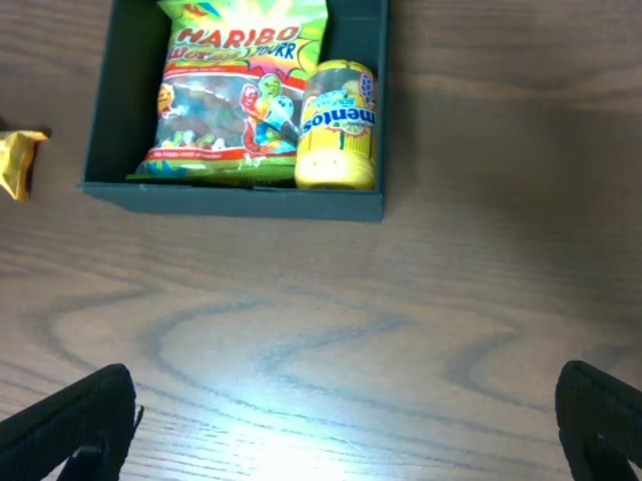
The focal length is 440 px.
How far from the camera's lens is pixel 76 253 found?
1.201 ft

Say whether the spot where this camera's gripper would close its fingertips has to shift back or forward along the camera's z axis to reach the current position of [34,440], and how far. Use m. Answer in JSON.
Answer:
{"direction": "back", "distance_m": 0.023}

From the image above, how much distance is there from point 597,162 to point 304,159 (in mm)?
226

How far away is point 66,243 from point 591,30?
469 mm

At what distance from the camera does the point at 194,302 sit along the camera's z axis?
34.6cm

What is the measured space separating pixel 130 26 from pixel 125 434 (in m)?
0.33

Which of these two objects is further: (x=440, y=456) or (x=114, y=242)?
(x=114, y=242)

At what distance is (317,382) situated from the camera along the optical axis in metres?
0.32

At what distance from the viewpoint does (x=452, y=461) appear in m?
0.30

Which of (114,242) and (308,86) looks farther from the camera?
(114,242)

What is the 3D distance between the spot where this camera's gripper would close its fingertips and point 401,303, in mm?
238

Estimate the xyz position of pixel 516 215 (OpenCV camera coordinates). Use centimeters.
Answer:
(15.0, -1.9, 32.5)

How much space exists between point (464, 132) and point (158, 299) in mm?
278

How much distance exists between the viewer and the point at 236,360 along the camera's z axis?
0.33m

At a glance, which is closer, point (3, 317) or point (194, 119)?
point (194, 119)

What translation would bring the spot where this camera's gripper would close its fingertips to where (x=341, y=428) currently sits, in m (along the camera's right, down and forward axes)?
(0.012, 0.103, 0.221)

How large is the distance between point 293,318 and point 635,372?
0.817 ft

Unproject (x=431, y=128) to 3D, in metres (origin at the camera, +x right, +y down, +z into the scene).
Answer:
(0.089, -0.090, 0.346)

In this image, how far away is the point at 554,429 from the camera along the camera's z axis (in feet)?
0.97

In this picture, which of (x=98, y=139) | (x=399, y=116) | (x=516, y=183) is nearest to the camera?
(x=98, y=139)

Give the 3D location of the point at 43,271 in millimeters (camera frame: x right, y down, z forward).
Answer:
(-230, 26, 367)

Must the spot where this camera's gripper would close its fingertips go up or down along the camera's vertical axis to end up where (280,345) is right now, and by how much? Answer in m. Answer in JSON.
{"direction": "down", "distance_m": 0.045}

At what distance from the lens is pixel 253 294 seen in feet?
1.12

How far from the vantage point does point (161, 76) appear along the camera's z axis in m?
0.38

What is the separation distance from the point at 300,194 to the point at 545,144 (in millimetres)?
202

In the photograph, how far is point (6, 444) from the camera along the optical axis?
6.8 centimetres

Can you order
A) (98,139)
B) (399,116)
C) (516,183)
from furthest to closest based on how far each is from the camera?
(399,116) → (516,183) → (98,139)
